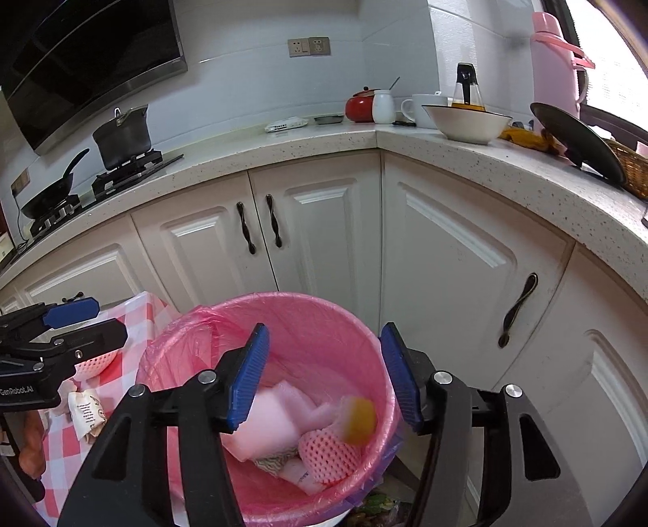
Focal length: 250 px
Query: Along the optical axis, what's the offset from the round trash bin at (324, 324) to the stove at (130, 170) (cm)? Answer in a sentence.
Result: How much farther the stove at (130, 170) is than the round trash bin at (324, 324) from the camera: 28 cm.
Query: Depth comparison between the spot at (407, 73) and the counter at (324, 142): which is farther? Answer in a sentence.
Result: Of the two, the spot at (407, 73) and the counter at (324, 142), the farther is the spot at (407, 73).
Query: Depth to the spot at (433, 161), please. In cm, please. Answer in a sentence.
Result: Measured from the camera, the spot at (433, 161) is 32 cm away.
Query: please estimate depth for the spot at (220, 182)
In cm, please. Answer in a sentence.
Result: The distance between the lens and the spot at (220, 182) is 47 cm.
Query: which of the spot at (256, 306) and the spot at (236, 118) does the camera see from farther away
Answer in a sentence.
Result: Between the spot at (256, 306) and the spot at (236, 118), the object deeper in the scene is the spot at (236, 118).
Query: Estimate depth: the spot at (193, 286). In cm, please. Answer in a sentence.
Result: Relative to the camera, the spot at (193, 286) sits at a depth of 58 cm.
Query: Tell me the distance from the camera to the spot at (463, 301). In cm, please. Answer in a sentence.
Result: The spot at (463, 301) sits 37 cm from the camera.
